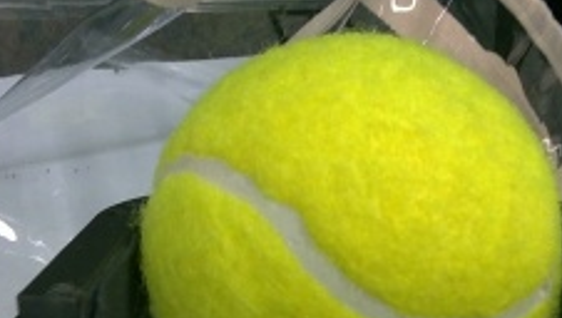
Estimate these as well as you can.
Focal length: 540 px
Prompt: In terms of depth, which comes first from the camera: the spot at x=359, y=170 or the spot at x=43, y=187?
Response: the spot at x=359, y=170

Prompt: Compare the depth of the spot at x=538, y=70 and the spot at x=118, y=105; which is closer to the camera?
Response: the spot at x=538, y=70

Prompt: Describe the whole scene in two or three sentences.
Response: A fuzzy, bright yellow-green tennis ball with a pale curved seam fills much of the view. Behind it are shiny clear plastic, a whitish area on the left and some beige strips near the top right. A dark, angular object sits at the lower left, next to the ball.

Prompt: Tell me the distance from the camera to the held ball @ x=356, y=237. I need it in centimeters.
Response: 5.9 centimeters

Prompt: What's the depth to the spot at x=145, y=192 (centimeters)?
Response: 32.8 centimeters

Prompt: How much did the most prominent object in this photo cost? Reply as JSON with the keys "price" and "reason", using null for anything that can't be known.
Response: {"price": null, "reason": "The photo shows no price, so the cost can't be told from it."}

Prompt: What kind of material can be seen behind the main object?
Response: Clear, shiny plastic

